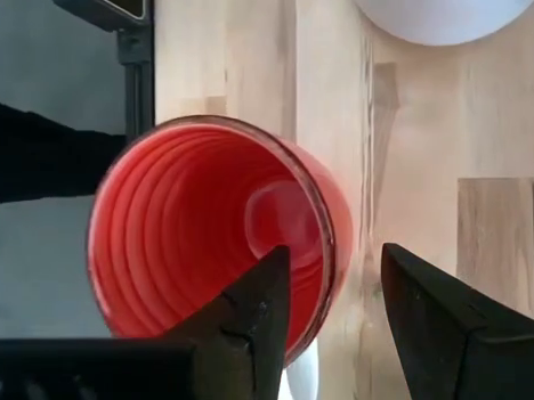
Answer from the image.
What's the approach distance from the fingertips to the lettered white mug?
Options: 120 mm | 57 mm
120 mm
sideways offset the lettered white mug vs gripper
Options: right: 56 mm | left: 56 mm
right: 56 mm
